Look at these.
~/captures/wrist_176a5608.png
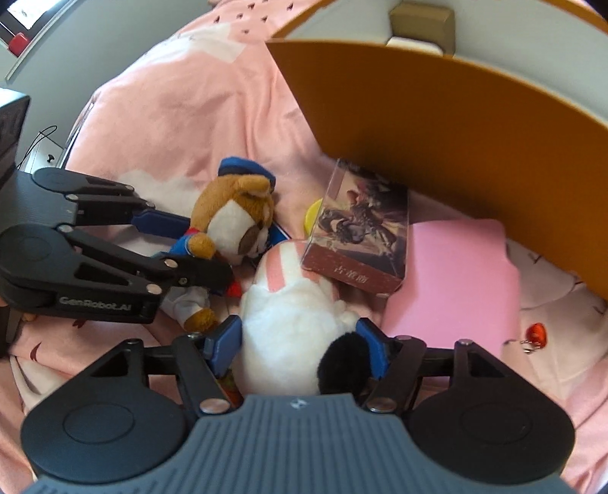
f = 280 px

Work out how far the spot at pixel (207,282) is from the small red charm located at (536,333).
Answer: 0.220 metres.
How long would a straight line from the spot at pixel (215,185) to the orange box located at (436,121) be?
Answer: 0.142 metres.
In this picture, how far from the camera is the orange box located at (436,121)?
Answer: 0.119 metres.
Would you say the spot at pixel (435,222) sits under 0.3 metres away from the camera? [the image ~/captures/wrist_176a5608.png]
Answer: Yes.
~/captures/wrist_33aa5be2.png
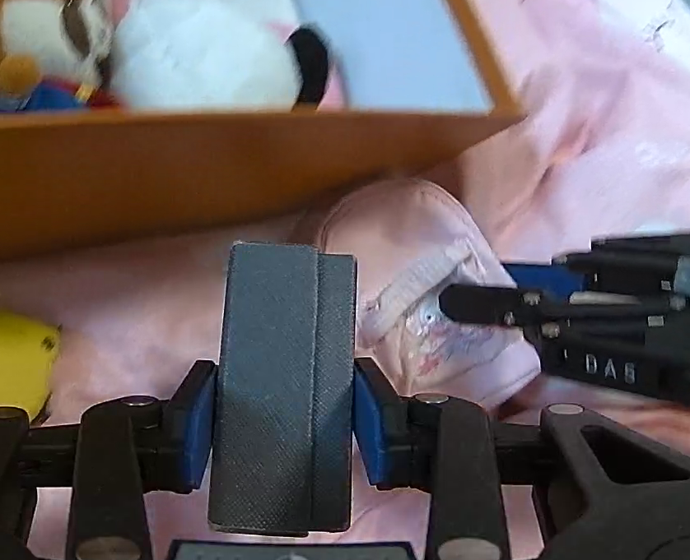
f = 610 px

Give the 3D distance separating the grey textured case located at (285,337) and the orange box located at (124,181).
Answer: 0.080 metres.
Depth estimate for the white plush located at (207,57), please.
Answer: 0.224 metres.
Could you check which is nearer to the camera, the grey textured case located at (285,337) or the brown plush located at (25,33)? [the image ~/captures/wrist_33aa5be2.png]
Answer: The grey textured case.
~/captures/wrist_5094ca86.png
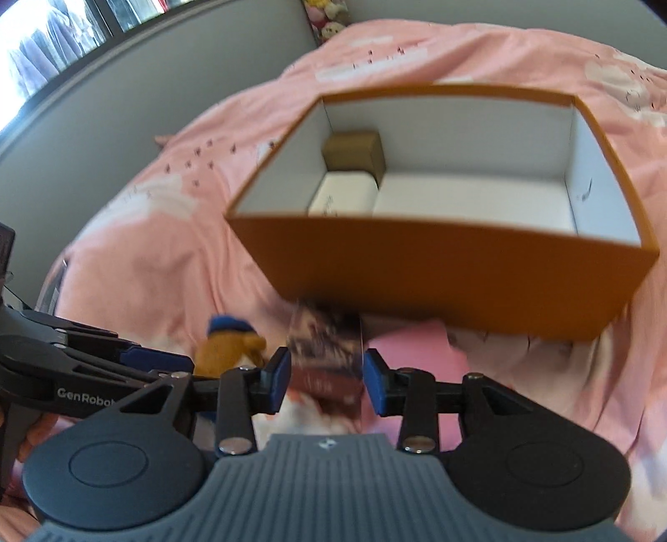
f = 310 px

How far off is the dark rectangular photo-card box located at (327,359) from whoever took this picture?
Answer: 0.207 metres.
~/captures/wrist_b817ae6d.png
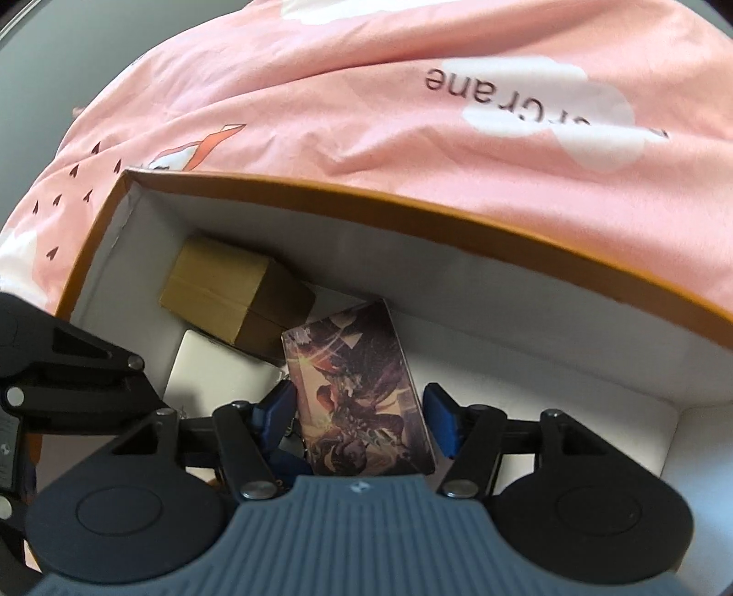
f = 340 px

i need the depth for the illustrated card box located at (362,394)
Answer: 0.154 metres.
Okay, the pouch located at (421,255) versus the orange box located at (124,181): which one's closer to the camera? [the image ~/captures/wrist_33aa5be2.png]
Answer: The orange box.
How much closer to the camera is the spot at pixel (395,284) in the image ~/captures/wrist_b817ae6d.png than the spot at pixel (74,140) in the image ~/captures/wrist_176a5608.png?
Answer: 0.059 metres.
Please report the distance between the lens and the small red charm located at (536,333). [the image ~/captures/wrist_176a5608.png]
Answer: 0.137 metres.
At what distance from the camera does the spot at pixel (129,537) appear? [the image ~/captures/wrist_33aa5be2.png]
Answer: 0.066 metres.
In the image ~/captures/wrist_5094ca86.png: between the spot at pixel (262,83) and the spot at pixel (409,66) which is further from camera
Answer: The spot at pixel (262,83).
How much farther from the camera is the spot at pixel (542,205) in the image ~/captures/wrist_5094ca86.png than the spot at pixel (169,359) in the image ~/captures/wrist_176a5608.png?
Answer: 0.193 metres.
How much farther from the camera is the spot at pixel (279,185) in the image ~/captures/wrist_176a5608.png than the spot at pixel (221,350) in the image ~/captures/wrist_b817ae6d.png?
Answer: 0.053 metres.
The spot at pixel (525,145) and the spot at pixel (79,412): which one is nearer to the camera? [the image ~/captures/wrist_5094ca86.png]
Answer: The spot at pixel (79,412).
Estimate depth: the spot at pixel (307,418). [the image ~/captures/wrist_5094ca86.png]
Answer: 0.186 metres.
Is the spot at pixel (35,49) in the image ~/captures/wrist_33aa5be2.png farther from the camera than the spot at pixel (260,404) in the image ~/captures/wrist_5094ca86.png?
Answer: Yes.
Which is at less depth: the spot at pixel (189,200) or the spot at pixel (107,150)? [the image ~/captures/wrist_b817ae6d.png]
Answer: The spot at pixel (189,200).
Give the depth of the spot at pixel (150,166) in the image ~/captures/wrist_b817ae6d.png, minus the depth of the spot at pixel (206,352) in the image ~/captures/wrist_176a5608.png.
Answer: 0.146 metres.
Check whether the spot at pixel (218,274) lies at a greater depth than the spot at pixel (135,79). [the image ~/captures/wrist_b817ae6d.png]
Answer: No.
